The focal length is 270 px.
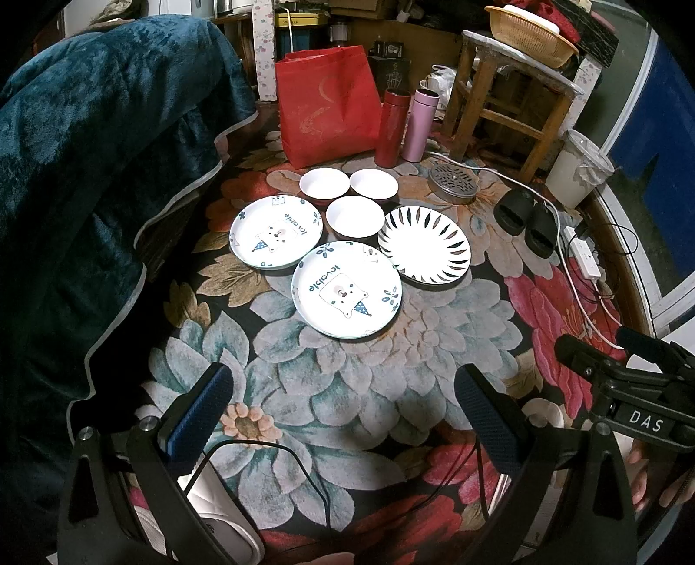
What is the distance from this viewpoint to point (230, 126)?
464 mm

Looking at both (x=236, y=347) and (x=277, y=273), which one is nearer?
(x=236, y=347)

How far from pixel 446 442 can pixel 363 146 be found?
0.691 metres

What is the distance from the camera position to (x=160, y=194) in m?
0.361

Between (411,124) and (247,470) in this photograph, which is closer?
(247,470)

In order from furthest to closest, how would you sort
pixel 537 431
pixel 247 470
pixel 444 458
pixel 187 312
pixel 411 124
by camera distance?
pixel 411 124 → pixel 187 312 → pixel 444 458 → pixel 247 470 → pixel 537 431

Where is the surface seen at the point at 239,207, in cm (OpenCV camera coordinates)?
(-24.6, -18.9, 56.1)

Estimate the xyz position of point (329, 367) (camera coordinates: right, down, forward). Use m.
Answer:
(-0.028, 0.122, 0.411)

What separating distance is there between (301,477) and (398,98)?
754 mm

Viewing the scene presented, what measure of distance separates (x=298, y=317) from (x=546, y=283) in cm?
58.2

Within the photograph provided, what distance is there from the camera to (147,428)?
62 millimetres

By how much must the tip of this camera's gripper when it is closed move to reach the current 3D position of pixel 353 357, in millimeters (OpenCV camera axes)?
(11, 74, 292)

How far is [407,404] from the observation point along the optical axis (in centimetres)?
39.1

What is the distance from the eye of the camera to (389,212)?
1.909ft

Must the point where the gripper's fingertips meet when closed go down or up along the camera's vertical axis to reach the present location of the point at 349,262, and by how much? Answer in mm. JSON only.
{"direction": "up", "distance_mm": 86}

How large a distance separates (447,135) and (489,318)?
0.709m

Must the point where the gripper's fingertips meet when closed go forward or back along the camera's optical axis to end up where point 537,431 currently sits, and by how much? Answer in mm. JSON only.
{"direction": "back", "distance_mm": 68}

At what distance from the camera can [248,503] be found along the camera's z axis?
11.46 inches

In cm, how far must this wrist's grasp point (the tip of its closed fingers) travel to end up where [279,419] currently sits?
30.2

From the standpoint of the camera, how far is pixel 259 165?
25.21 inches

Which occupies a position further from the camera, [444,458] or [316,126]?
[316,126]

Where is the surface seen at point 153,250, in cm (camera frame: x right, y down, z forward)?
(-43.8, -9.0, 48.7)

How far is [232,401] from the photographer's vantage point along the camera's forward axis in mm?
368

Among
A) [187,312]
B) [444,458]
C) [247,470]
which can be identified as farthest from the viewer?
[187,312]

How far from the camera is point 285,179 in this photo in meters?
0.617

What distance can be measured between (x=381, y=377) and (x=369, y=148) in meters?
0.576

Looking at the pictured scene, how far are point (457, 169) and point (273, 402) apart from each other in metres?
0.714
